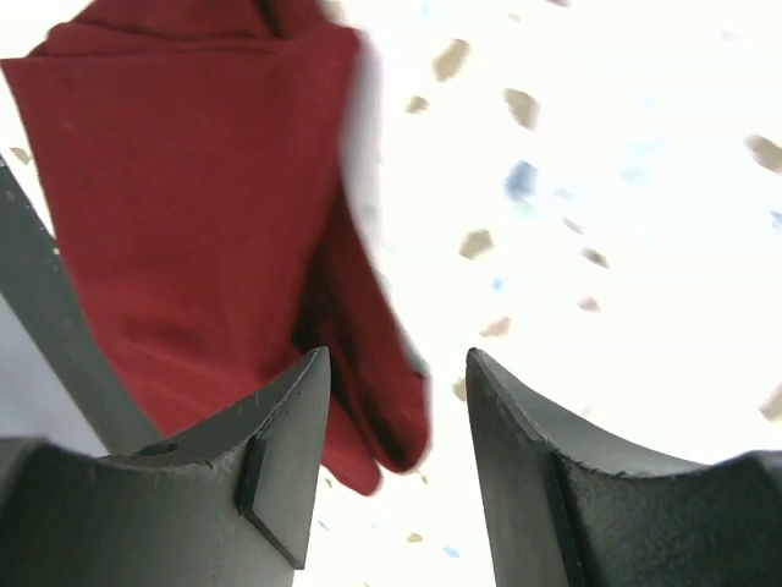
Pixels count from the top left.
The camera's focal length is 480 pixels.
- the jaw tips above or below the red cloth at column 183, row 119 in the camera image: below
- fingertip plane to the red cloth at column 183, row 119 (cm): 12.5
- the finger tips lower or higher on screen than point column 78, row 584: higher
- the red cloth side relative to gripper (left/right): left
